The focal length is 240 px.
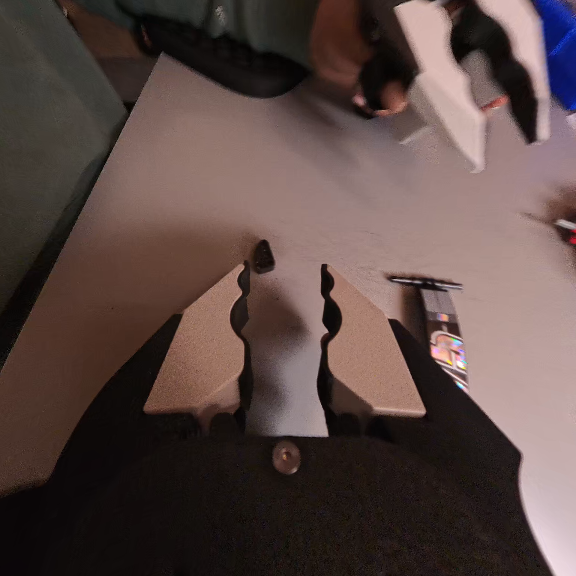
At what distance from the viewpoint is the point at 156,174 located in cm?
20.6

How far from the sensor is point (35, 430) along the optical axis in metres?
0.14

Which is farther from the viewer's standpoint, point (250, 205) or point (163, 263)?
point (250, 205)

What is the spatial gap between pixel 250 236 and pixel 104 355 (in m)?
0.13

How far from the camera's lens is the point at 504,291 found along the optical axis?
0.20 meters

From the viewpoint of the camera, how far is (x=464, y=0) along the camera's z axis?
5.91 inches

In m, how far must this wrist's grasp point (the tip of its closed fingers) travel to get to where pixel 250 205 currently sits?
0.08

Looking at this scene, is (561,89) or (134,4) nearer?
(134,4)

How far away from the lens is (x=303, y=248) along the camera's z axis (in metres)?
0.19

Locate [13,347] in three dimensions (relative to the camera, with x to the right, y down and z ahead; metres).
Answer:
(-0.172, 0.037, 0.152)

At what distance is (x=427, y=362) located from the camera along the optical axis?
0.246 ft

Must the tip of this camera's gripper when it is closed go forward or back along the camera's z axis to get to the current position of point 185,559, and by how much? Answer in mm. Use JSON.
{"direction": "back", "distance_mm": 115}

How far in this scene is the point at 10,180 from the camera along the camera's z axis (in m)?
0.14

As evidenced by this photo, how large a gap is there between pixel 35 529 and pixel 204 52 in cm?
36.7

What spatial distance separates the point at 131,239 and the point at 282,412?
16.7 centimetres

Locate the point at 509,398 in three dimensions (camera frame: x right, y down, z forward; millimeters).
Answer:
(153, 76, 167)

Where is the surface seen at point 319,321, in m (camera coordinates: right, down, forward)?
(0.023, 0.024, 0.174)

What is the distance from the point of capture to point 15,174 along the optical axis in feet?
0.46

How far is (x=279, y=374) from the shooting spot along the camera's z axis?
0.525ft

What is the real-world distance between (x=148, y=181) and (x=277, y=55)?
0.19 m

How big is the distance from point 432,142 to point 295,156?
14.4cm

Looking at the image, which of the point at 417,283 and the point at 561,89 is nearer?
the point at 417,283

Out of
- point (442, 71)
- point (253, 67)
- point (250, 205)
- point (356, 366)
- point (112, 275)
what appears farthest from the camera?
point (253, 67)

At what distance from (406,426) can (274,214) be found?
177 millimetres

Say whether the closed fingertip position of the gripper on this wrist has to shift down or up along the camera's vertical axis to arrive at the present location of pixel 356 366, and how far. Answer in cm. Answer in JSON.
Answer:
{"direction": "down", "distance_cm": 3.8}

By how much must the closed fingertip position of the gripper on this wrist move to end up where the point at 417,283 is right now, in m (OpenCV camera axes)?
(0.100, 0.011, 0.034)

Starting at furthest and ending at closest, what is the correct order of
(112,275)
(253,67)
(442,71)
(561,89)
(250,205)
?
(561,89), (253,67), (250,205), (112,275), (442,71)
